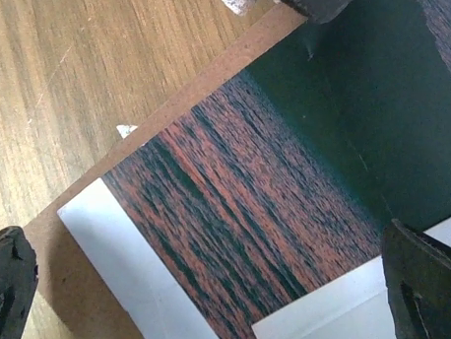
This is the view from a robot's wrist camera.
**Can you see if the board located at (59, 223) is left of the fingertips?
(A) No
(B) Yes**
B

